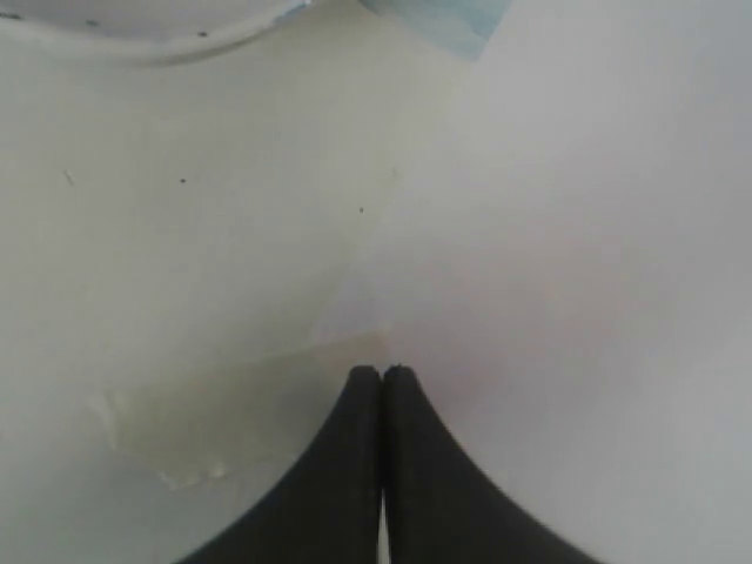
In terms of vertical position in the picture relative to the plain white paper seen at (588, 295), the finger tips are further down.
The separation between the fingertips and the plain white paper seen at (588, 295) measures 0.060 m.
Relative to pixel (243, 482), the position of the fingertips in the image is higher.
